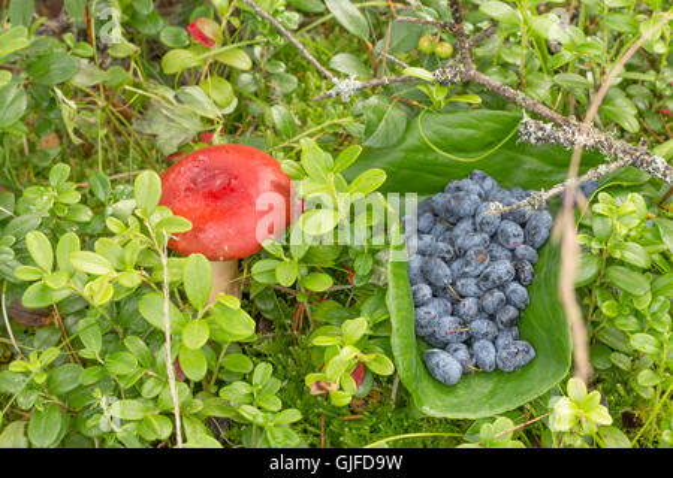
Measured from the camera, the russula mushroom at (226, 206) is 0.310 m away.
Along the camera's viewing axis, the large green leaf at (543, 308) is 0.306 m out.
In camera coordinates, the bare twig at (168, 344) has a depth of 0.279 m.
In this image, the depth of the blueberry at (515, 356) is roughly 0.304 m.
